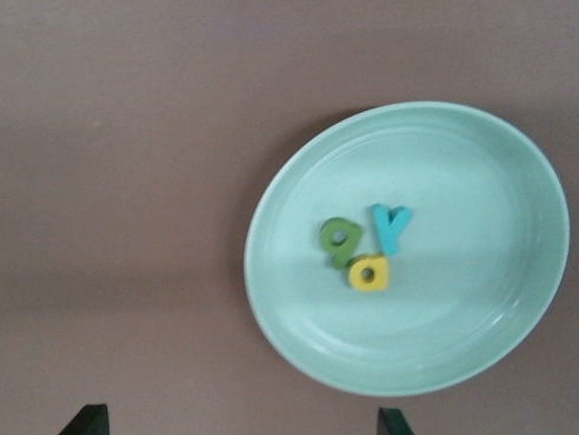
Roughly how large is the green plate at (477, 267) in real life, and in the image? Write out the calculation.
Real size: about 19.7 cm
Edges: (246, 249), (567, 249)
Size in pixels = 567 - 246 = 321 px
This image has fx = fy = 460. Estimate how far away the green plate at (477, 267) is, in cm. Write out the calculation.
Distance = focal length * real size / size in pixels = 460 * 19.7 / 321 = 28.2 cm
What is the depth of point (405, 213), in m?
0.288
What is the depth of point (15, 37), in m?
0.254
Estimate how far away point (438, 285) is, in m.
0.313
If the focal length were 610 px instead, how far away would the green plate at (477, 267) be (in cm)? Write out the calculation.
Distance = focal length * real size / size in pixels = 610 * 19.7 / 321 = 37.4 cm
